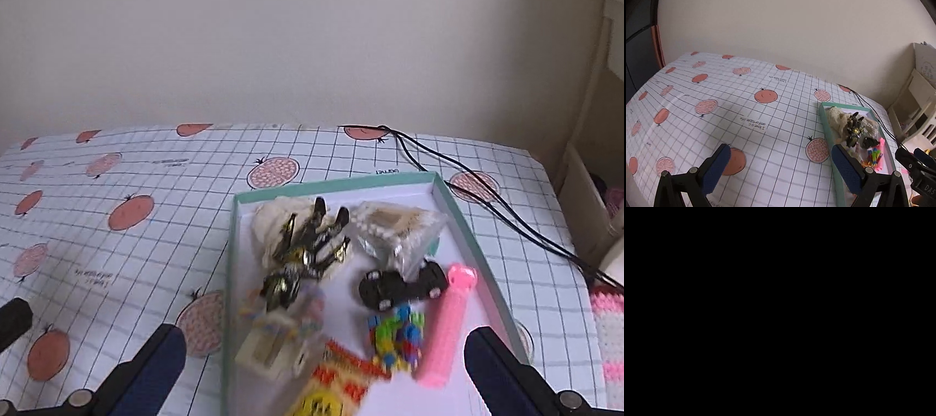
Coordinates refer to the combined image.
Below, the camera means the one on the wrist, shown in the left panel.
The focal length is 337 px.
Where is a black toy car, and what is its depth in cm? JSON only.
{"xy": [400, 282], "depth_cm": 26.6}
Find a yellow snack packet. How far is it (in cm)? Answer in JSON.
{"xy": [322, 412], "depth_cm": 20.0}
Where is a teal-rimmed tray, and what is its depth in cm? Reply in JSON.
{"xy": [480, 317], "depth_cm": 26.7}
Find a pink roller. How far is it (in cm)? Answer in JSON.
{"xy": [446, 323], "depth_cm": 23.9}
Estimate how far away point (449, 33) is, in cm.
39.7
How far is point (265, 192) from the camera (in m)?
0.357
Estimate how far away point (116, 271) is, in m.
0.325
